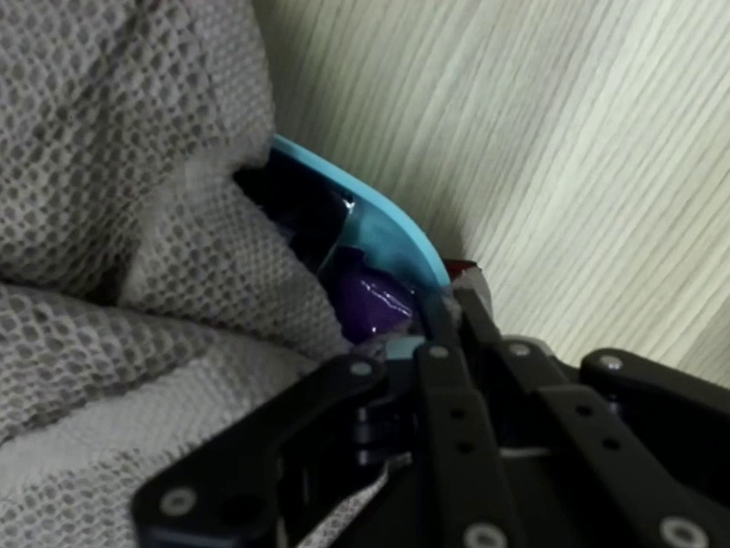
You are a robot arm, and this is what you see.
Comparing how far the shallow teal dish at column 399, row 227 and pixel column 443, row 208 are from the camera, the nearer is the shallow teal dish at column 399, row 227.
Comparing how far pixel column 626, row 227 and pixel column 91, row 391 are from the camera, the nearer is pixel column 91, row 391.
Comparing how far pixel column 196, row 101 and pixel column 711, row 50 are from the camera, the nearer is pixel column 196, row 101.
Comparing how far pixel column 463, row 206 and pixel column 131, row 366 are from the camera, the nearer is pixel column 131, row 366.
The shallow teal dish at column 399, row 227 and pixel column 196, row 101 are 0.068 m apart.
